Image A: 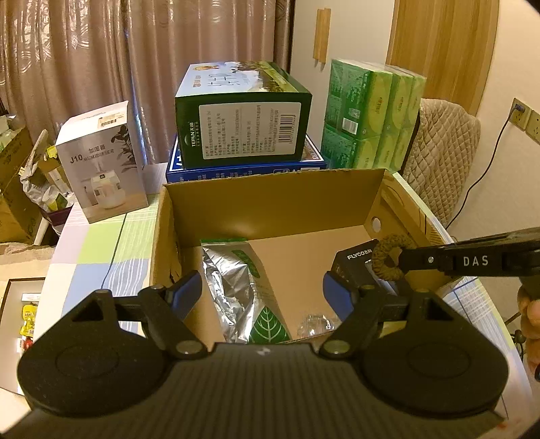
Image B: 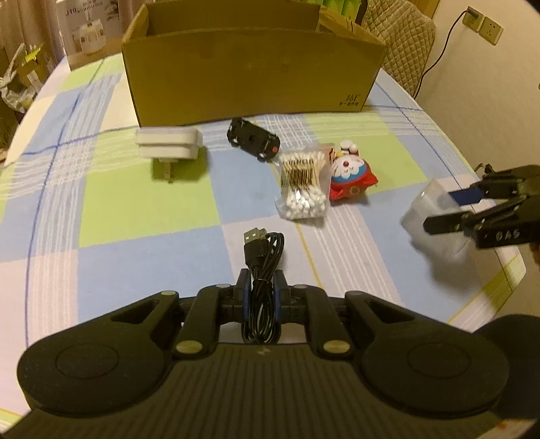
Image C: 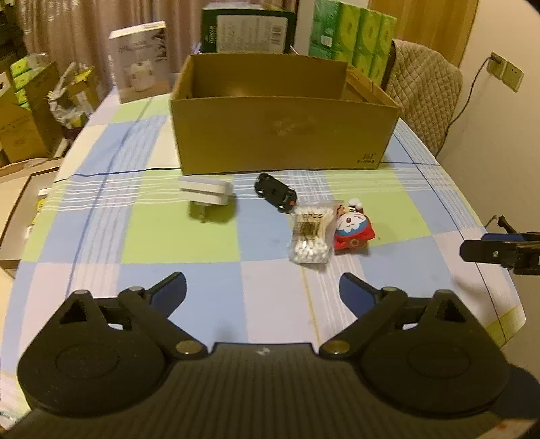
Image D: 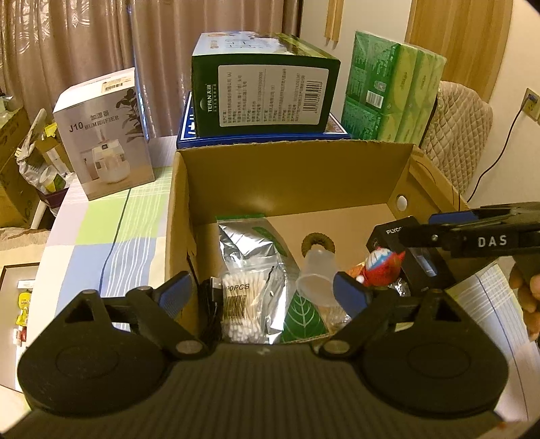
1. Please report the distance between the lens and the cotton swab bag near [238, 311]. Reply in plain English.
The depth of the cotton swab bag near [238, 311] is 23.8 centimeters.
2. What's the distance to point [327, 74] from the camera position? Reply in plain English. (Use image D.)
Point [327, 74] sits 30.3 centimeters from the camera.
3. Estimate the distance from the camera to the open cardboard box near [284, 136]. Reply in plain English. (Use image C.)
The open cardboard box near [284, 136] has a depth from the camera of 33.7 centimeters.
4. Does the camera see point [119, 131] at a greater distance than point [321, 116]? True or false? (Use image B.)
false
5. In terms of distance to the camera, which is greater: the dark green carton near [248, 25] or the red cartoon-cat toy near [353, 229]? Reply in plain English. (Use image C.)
Ranking the dark green carton near [248, 25] and the red cartoon-cat toy near [353, 229] by depth, the farther comes out as the dark green carton.
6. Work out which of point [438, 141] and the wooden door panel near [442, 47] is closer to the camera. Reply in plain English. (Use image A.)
Between point [438, 141] and the wooden door panel near [442, 47], the one that comes first in depth is the wooden door panel near [442, 47].
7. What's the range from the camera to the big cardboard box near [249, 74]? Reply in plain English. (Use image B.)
From the look of it, the big cardboard box near [249, 74] is 26.0 centimeters from the camera.
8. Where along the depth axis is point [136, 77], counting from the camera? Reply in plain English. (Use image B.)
Along the camera's viewing axis, point [136, 77] is 21.5 centimeters out.
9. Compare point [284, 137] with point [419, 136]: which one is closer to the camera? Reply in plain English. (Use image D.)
Comparing how far point [284, 137] and point [419, 136] are from the camera, the nearer is point [284, 137].
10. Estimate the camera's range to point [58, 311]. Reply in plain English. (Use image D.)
Looking through the camera, point [58, 311] is about 23.3 centimeters away.
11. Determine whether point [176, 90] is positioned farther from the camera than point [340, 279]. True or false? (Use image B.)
true
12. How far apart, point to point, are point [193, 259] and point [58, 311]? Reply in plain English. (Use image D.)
The distance from point [193, 259] to point [58, 311] is 22.1 centimeters.
